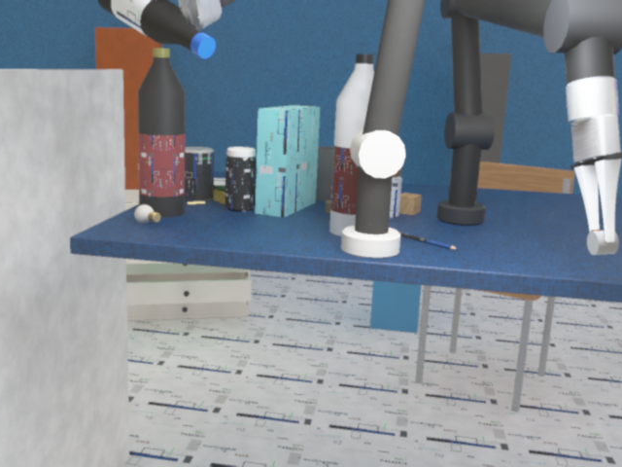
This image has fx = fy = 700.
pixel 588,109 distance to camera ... 0.84 m.
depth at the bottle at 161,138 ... 1.27 m.
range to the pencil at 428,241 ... 1.20 m.
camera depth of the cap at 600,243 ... 0.85 m.
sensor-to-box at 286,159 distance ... 1.33 m.
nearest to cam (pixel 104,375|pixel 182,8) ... Pixel 182,8.
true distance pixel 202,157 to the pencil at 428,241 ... 0.52 m.
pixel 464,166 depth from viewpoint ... 1.35 m.
